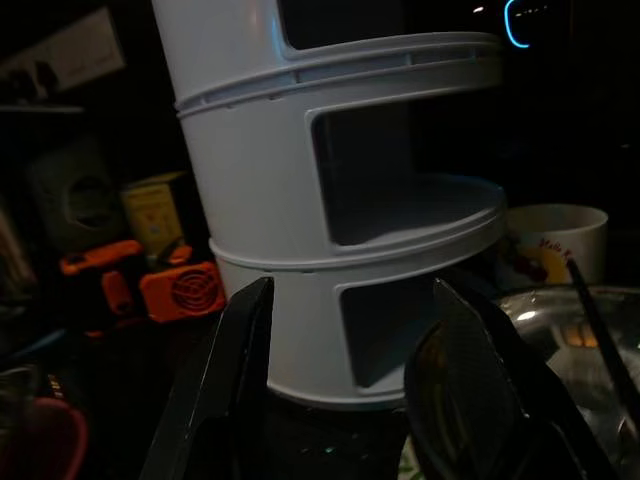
<question>how far behind point x=353, y=404, depth-wise, is the small white cup at x=554, y=240?
1) 35 mm
2) 51 mm
3) 75 mm
4) 109 mm</question>
<answer>2) 51 mm</answer>
<question>Find the distance between point x=319, y=435 and the small white cup at x=554, y=240.
1) 220 mm
2) 359 mm</question>
<answer>1) 220 mm</answer>
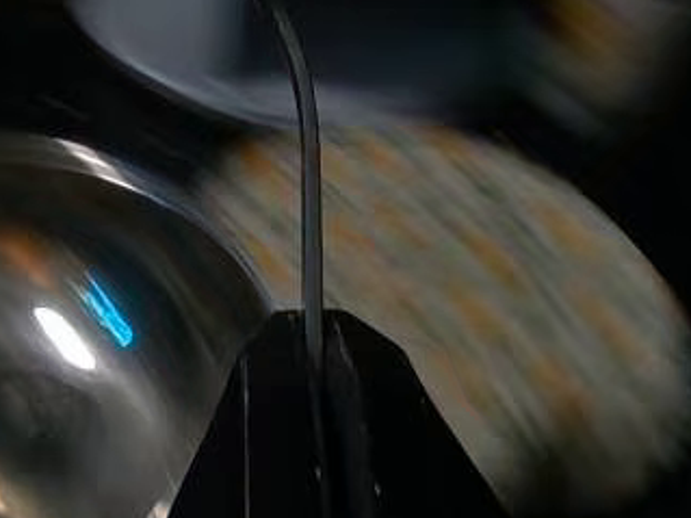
<question>how far behind the patterned plate at x=518, y=295, depth-wise, is point x=479, y=159?
1) 105 mm
2) 228 mm
3) 72 mm
4) 155 mm</question>
<answer>3) 72 mm</answer>
<question>Find the distance between point x=18, y=415 and the patterned plate at x=518, y=295.
1) 197 mm
2) 117 mm</question>
<answer>1) 197 mm</answer>
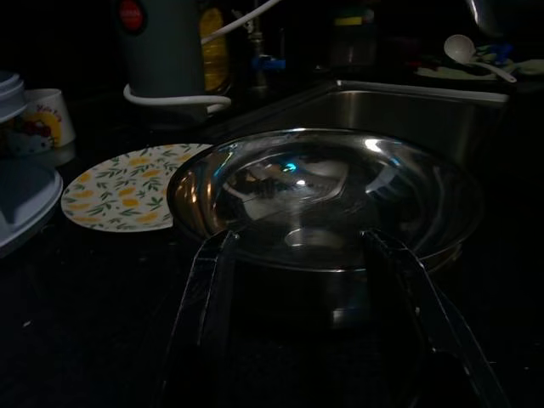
<question>how far behind the bowl at x=340, y=195, depth-wise, is point x=505, y=73?
1) 46 mm
2) 100 mm
3) 483 mm
4) 220 mm</question>
<answer>3) 483 mm</answer>
<question>Find the distance between the bowl at x=340, y=195 and point x=76, y=324.
1) 391 mm
2) 191 mm
3) 93 mm
4) 799 mm</question>
<answer>2) 191 mm</answer>
